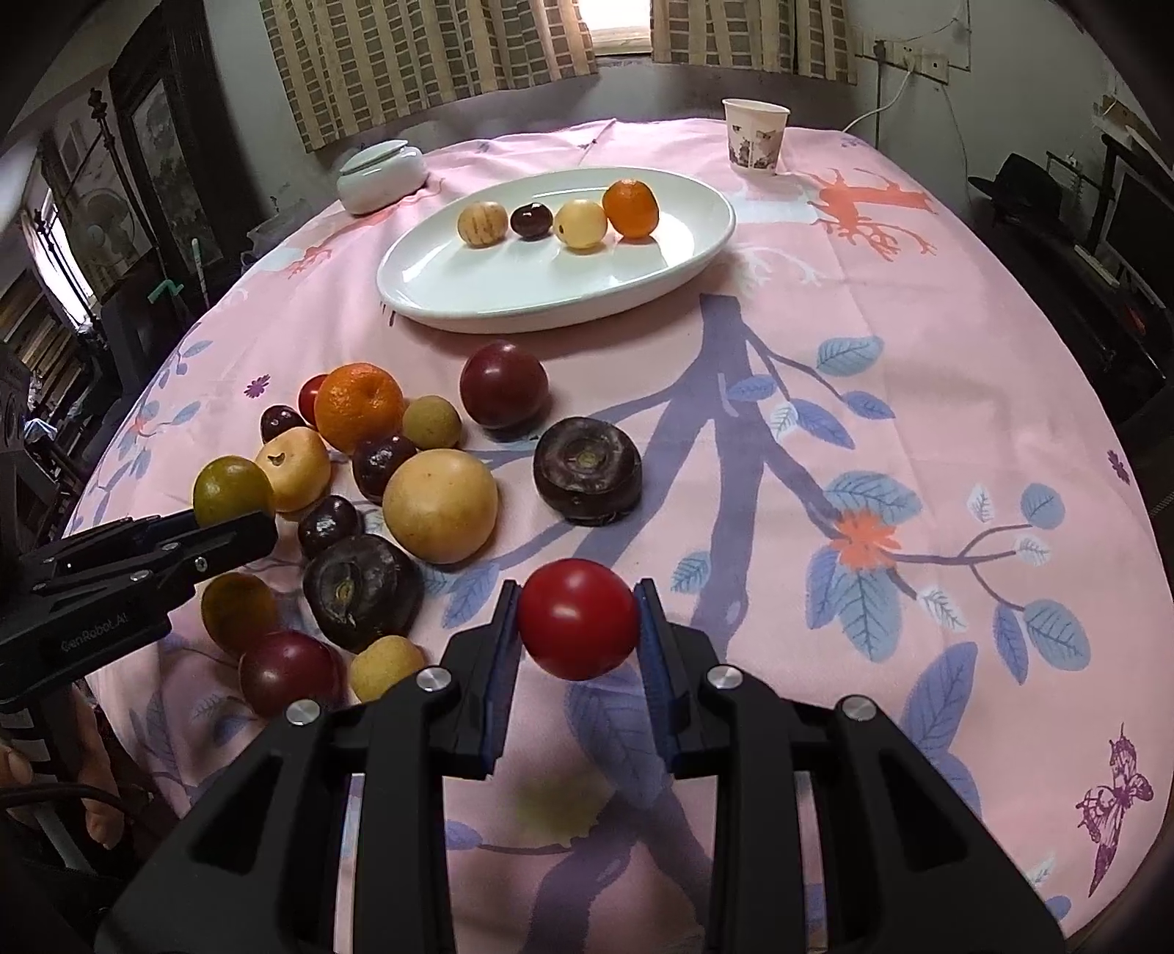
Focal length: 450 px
Suppose a hand passes sideways just in front of the lens, blocking the dark purple round fruit near (376, 459) earlier than the small red tomato near (577, 610). From which side, left or right, did it enter?
(A) right
(B) left

B

Measuring in pixels up from the bottom edge of the photo, is the small red tomato near (577, 610) at a lesser height than the paper cup?
(A) yes
(B) no

A

Switching sharp focus from the dark purple round fruit near (376, 459) to the paper cup, should the focus distance move nearer or farther?
(A) nearer
(B) farther

B

If someone said the dark purple round fruit near (376, 459) is to the right of the paper cup in this photo, would they be right?
(A) yes
(B) no

B

Suppose this picture is shown in an ordinary, unmirrored preview. Does the small red tomato near (577, 610) appear on the left or right side of the paper cup?
(A) right
(B) left

B

